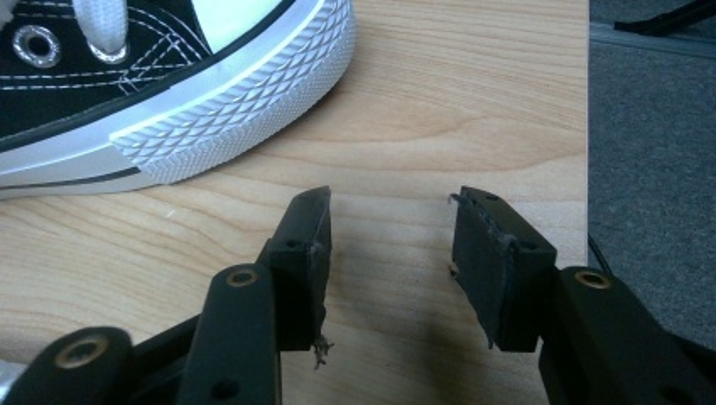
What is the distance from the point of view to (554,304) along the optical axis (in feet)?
0.217

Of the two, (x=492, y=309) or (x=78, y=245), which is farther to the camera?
(x=78, y=245)

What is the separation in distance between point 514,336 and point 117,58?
120 millimetres

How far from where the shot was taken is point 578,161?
0.413ft

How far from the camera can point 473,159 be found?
0.422 feet

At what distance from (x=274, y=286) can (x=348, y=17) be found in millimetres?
95

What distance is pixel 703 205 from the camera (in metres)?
0.776

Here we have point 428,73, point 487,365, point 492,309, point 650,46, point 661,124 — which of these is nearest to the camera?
point 492,309

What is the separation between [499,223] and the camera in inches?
3.00

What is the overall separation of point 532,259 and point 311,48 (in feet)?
0.285

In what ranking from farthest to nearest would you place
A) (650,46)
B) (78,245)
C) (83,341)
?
(650,46)
(78,245)
(83,341)

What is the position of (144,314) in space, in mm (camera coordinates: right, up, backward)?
(-63, -33, -108)

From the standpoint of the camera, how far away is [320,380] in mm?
97

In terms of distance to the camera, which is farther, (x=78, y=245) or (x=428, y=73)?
(x=428, y=73)

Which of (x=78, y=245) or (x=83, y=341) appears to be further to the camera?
(x=78, y=245)

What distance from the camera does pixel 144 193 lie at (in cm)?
12.9

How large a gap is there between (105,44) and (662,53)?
1.330m

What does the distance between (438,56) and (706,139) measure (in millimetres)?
1057

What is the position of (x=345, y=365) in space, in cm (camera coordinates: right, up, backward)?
(-0.3, -4.4, -9.8)

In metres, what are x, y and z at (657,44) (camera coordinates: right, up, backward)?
(0.839, 0.440, -1.018)

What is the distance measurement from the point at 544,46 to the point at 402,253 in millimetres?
113

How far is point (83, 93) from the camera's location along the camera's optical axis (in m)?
0.100

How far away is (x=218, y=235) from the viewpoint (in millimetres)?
120
